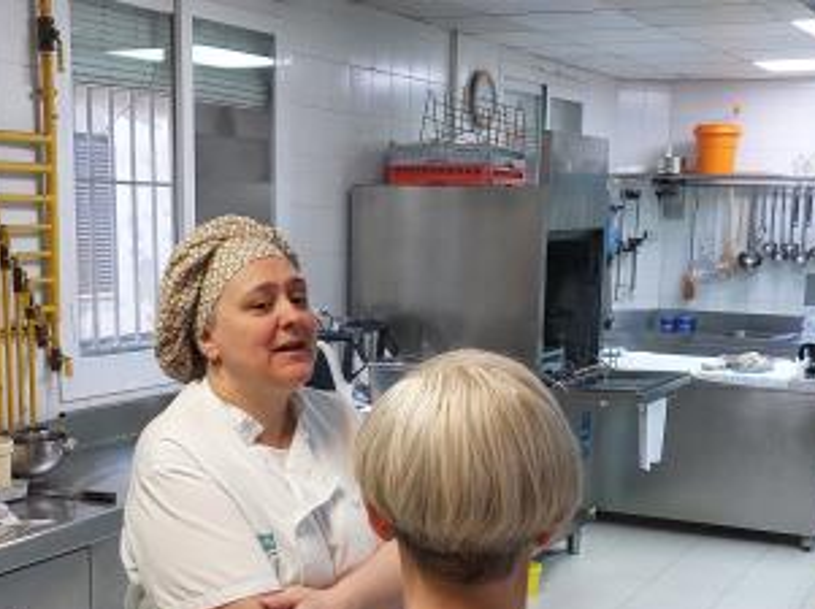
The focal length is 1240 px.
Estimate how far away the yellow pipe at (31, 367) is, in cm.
353.7
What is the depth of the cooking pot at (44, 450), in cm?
325.6
